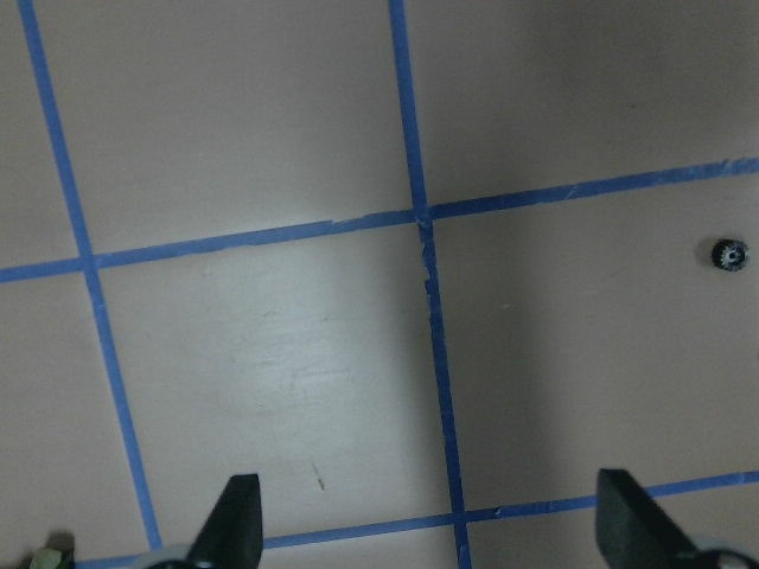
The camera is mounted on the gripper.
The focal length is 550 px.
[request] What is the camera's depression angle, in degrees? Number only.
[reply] 78
